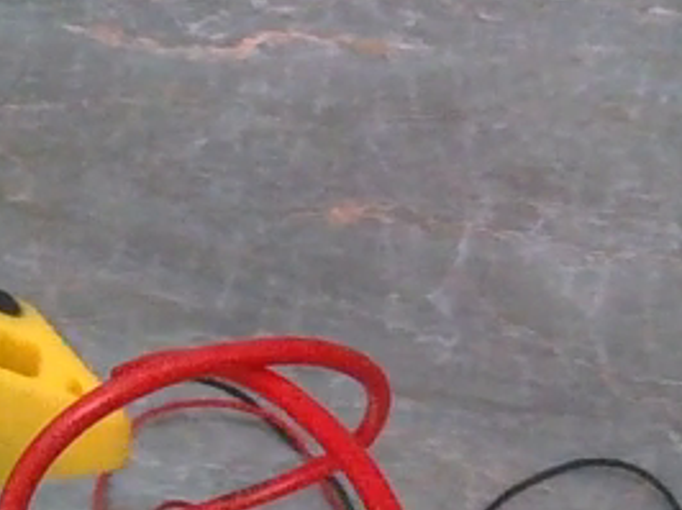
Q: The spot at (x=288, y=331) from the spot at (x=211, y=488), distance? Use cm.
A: I get 7.9 centimeters.
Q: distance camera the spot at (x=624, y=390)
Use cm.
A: That's 44.7 centimeters.
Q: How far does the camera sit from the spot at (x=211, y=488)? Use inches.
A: Approximately 17.3 inches.
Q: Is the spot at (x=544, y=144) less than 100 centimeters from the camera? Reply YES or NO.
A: YES
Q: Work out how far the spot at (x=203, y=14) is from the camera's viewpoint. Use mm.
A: The depth is 552 millimeters.
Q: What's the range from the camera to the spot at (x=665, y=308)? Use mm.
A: About 463 millimeters from the camera.
